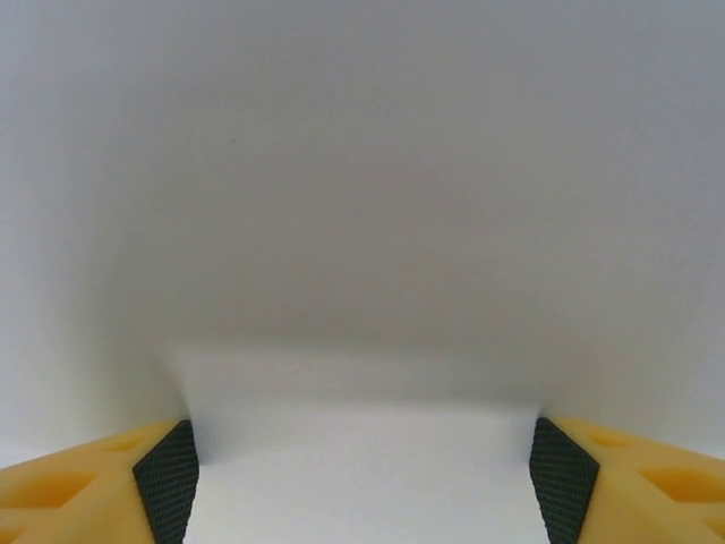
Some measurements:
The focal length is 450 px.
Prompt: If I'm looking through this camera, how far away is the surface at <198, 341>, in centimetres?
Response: about 8.1 centimetres

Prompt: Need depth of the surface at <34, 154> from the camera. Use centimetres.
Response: about 6.8 centimetres

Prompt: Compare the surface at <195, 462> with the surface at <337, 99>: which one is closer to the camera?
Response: the surface at <337, 99>

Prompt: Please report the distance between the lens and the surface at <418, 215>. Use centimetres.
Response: about 7.2 centimetres

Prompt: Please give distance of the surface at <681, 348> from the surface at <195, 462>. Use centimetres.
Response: about 9.8 centimetres

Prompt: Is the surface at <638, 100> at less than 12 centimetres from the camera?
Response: yes

